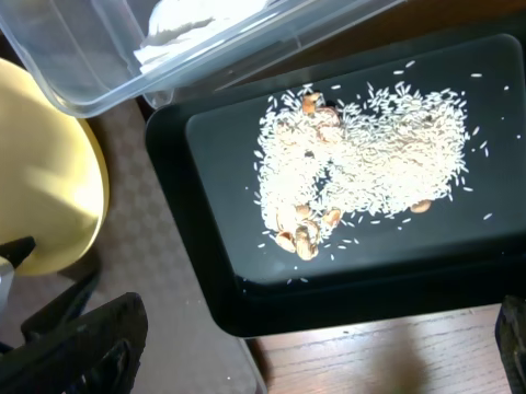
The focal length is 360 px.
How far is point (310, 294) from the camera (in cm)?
30.7
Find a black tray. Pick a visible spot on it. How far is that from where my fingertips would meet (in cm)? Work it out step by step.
Where the fingertips would meet: at (315, 325), depth ≈ 9.5 cm
Black tray: at (459, 261), depth ≈ 28.5 cm
Ahead = object depth − fingertip depth = 28.5 − 9.5 = 19.0 cm
Right of the fingertips ≈ 11.5 cm
Down from the fingertips ≈ 1.8 cm
Straight-line distance = √(ahead² + right² + down²) = √(19.0² + 11.5² + 1.8²) = 22.3 cm
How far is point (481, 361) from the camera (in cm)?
31.5
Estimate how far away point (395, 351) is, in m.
0.323
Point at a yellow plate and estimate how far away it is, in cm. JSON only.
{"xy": [38, 175], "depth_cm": 30.4}
